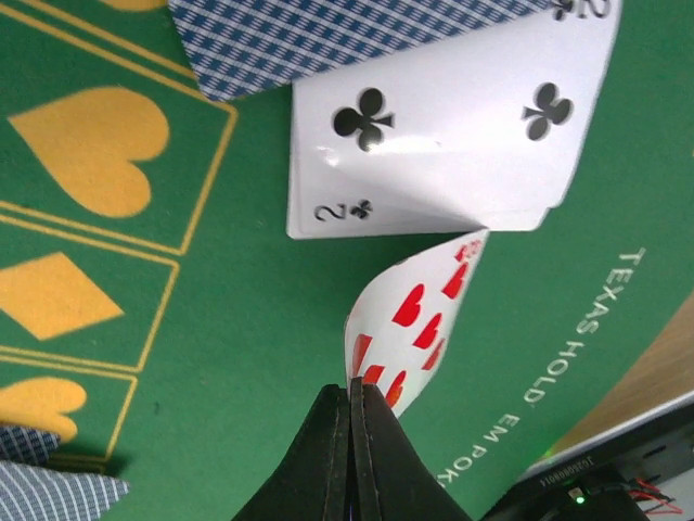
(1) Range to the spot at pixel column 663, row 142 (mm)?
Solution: Around 139 mm.
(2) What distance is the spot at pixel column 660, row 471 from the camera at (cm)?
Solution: Around 29 cm.
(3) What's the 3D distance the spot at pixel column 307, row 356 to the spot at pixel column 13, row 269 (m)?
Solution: Around 0.09 m.
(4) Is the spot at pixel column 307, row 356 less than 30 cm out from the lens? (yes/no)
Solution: Yes.
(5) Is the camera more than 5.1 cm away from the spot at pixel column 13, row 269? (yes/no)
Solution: Yes.
